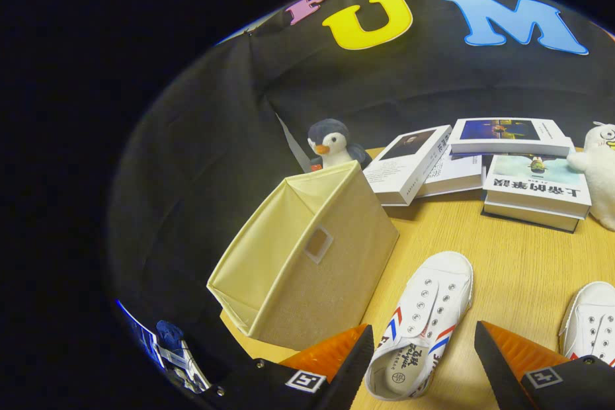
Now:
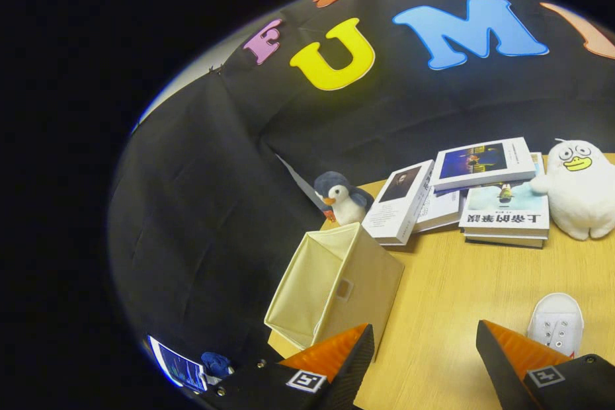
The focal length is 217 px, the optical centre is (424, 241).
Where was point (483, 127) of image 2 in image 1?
[509, 106]
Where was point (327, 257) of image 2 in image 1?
[303, 211]
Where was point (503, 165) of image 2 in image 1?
[535, 137]
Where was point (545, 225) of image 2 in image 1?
[587, 201]
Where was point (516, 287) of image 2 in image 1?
[545, 272]
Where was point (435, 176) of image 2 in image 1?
[453, 138]
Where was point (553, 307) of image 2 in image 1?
[597, 298]
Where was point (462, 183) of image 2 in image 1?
[487, 147]
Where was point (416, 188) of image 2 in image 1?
[429, 148]
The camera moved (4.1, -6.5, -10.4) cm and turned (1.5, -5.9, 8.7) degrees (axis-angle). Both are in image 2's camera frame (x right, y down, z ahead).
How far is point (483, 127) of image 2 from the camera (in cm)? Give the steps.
Same point in image 1: (509, 106)
Lens distortion: too large to triangulate
Depth: about 58.4 cm
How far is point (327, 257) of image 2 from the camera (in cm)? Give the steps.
Same point in image 1: (303, 211)
Lens distortion: too large to triangulate
Depth: about 54.1 cm
